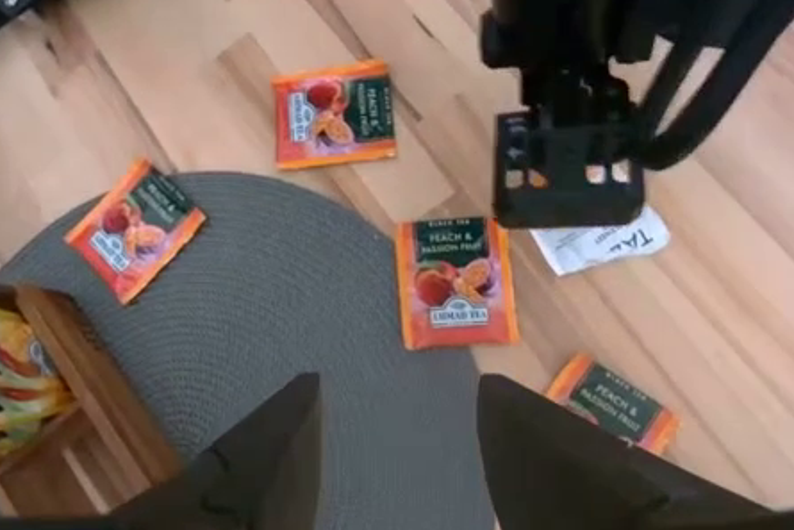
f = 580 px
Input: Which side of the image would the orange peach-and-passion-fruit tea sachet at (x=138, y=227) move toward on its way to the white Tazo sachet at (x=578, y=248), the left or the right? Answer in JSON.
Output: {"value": "right"}
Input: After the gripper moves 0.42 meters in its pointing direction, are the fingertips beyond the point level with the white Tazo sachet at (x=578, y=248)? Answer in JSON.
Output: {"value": true}
